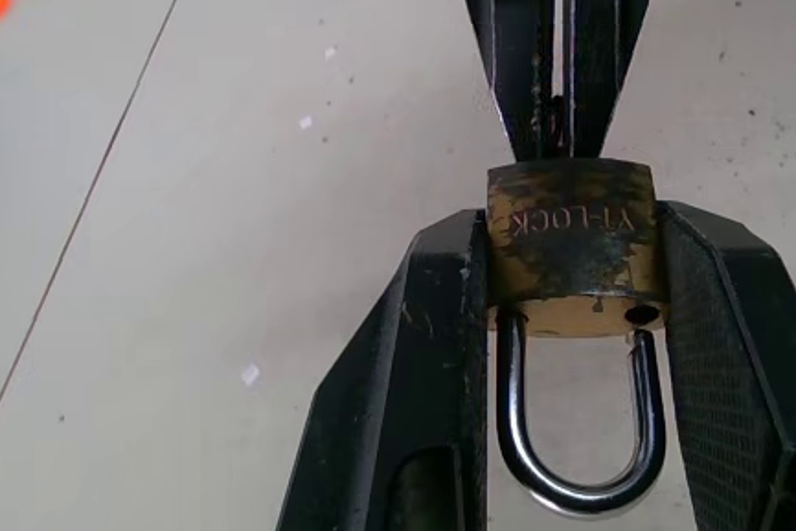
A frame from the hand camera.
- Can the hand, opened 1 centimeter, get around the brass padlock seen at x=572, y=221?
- no
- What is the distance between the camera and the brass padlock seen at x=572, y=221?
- approx. 90 millimeters
